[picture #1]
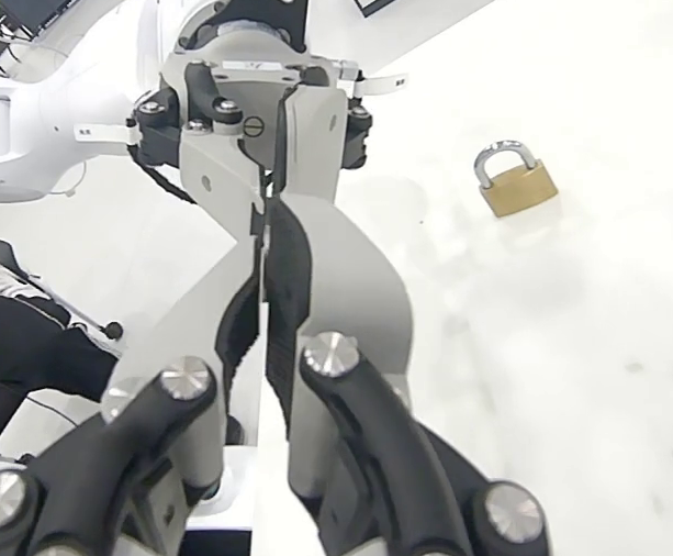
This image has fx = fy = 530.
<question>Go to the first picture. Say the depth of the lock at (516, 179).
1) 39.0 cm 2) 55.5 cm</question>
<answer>1</answer>
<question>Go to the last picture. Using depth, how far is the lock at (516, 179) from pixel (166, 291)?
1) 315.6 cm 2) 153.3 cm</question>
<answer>2</answer>
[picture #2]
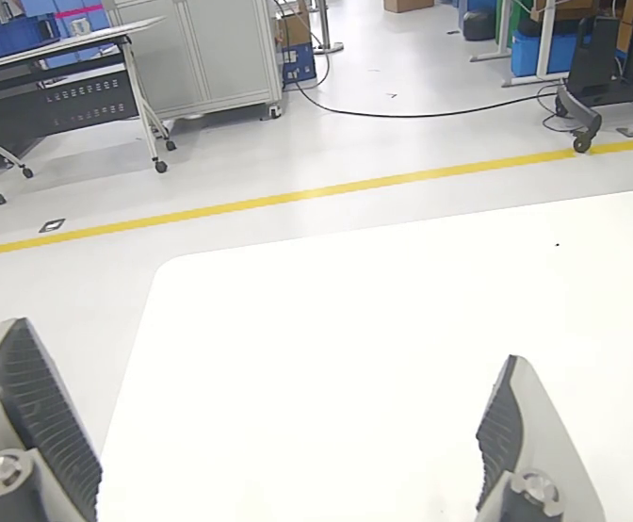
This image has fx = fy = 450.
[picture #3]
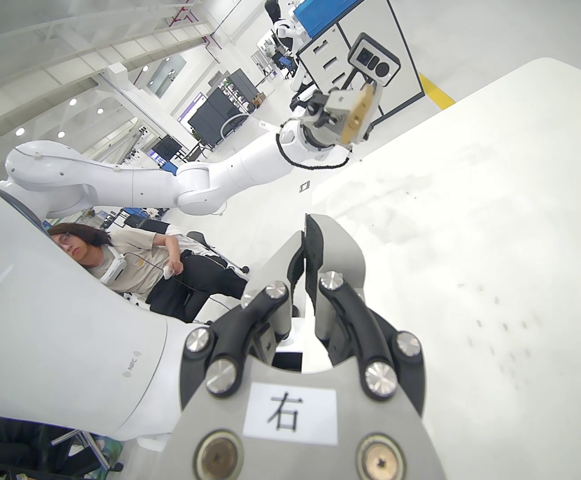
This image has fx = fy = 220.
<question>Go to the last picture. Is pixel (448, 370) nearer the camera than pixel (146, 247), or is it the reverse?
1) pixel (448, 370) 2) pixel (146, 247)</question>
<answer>1</answer>
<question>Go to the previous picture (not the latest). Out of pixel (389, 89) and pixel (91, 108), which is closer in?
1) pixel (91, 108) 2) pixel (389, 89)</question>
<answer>1</answer>
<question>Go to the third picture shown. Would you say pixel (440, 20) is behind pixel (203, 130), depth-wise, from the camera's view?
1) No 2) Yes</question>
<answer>1</answer>
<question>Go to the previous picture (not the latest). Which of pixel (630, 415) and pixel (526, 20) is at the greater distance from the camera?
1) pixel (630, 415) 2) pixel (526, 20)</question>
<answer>2</answer>
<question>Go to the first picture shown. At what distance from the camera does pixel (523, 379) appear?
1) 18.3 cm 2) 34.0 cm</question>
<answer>2</answer>
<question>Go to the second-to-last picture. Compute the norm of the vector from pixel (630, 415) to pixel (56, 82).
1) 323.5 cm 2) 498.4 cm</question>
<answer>1</answer>
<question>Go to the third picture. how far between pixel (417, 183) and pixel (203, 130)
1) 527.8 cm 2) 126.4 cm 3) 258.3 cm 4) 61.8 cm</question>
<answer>1</answer>
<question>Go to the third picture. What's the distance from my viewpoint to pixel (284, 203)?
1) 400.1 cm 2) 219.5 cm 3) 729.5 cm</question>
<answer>2</answer>
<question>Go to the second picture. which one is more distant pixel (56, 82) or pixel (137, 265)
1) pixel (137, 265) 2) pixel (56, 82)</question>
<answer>2</answer>
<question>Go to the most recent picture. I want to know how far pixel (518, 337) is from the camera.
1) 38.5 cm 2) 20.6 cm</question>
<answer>2</answer>
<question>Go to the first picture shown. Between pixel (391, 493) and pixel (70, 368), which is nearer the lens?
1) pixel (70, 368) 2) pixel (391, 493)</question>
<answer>2</answer>
